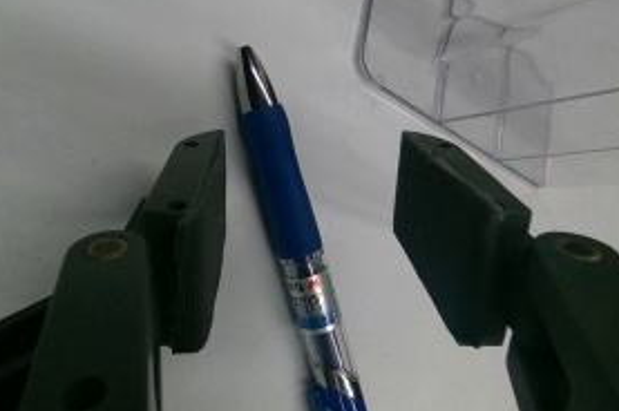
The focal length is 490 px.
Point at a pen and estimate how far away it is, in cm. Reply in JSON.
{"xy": [280, 179], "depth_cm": 12.2}
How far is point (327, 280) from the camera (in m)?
0.127
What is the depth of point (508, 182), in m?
0.204
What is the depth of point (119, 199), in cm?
10.7
